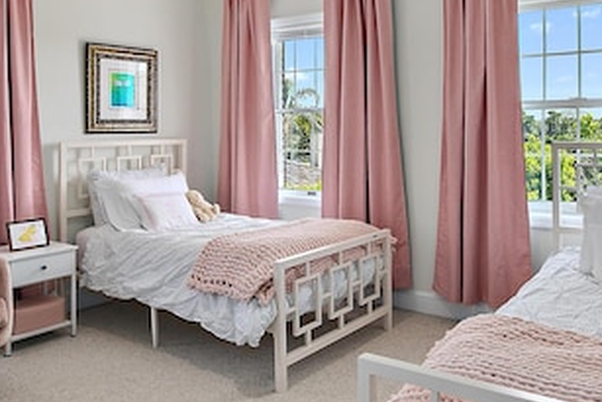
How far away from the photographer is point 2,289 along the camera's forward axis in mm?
3140

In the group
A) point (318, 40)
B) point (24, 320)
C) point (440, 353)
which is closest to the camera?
point (440, 353)

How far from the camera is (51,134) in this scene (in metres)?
4.23

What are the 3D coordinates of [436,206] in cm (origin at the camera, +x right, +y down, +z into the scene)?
(93, 3, 395)

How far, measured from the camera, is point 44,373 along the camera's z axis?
3.41m

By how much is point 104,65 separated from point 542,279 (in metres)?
3.41

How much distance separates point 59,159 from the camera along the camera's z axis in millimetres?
4203

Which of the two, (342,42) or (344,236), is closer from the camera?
(344,236)

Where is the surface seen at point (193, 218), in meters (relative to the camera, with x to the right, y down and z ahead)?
(-0.75, 0.10, 4.28)

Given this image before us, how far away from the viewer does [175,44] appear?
16.1 feet

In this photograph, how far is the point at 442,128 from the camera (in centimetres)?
379

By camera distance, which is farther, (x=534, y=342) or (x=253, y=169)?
(x=253, y=169)

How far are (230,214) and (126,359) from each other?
1502 millimetres

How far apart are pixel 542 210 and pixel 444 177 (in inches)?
25.4

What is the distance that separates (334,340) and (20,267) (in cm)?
187

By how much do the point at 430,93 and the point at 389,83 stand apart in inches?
11.6

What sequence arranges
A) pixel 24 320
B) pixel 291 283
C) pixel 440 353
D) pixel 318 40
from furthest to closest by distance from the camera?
pixel 318 40
pixel 24 320
pixel 291 283
pixel 440 353

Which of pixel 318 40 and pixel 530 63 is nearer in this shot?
pixel 530 63

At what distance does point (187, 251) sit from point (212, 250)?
243 millimetres

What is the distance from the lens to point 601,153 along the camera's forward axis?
132 inches

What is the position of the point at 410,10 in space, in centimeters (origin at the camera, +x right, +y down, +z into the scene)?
(77, -133, 388)

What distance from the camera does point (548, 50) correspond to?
348 centimetres

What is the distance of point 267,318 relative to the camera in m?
3.03
